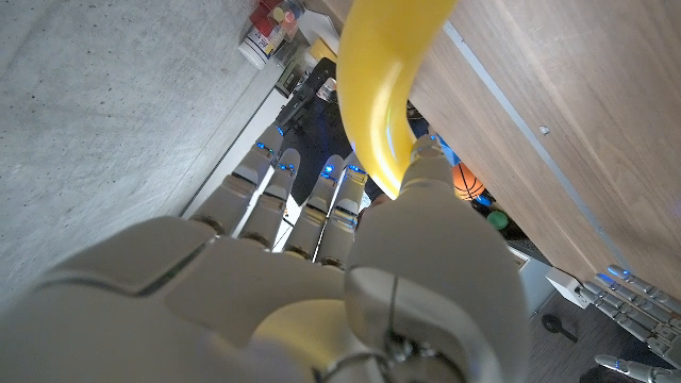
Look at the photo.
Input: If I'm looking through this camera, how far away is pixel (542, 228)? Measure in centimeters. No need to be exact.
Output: 68 cm
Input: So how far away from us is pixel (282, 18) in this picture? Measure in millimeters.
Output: 726 mm
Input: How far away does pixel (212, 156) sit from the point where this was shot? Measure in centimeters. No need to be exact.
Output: 180 cm
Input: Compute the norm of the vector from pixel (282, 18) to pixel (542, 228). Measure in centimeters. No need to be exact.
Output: 96 cm
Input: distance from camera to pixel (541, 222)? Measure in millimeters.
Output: 658 mm
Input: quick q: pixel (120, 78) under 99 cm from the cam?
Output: Yes
